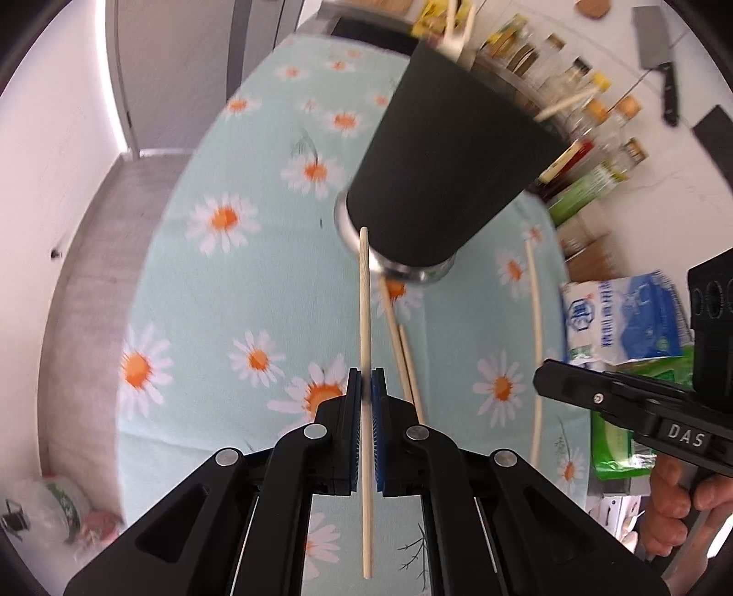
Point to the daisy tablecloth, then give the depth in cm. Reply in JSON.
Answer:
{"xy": [220, 293], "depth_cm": 18.0}

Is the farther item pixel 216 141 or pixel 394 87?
pixel 394 87

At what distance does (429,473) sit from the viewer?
63 millimetres

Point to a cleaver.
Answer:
[660, 59]

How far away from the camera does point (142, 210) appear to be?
1.011 meters

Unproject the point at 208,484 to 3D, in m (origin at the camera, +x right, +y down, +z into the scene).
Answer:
(-0.040, 0.045, 0.053)

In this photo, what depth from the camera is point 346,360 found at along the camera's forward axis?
0.636ft

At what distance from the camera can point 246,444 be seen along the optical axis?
152mm

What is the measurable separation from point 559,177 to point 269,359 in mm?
462

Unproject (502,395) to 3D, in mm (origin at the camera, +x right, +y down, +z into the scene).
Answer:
(121, 80, 225)

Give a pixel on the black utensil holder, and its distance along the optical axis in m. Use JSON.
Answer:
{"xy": [454, 182], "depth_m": 0.139}

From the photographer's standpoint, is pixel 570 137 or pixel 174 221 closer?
pixel 570 137

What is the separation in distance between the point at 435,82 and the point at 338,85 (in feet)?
1.066

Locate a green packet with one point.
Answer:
[619,440]

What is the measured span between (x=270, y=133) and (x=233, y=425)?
10.87 inches

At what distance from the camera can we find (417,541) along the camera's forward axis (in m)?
0.157

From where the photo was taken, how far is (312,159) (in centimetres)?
25.0

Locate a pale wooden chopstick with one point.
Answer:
(364, 297)

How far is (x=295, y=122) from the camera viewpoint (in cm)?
26.5

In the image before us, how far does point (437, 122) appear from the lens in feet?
0.381

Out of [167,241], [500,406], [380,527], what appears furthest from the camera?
[500,406]

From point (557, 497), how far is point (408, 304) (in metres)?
0.187
